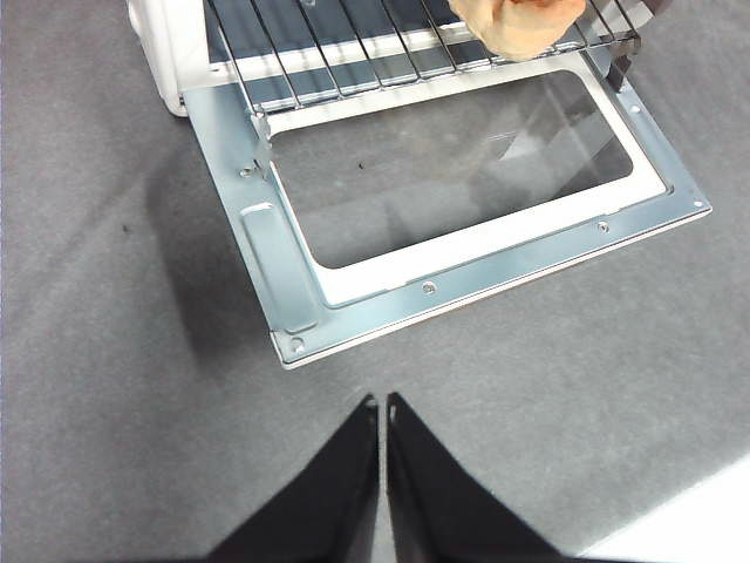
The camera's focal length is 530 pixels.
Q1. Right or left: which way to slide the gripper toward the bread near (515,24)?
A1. right

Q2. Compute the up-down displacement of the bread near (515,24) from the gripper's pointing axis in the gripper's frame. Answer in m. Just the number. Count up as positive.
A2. 0.100

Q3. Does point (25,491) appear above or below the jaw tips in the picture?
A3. below

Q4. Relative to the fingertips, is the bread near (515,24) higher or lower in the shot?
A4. higher

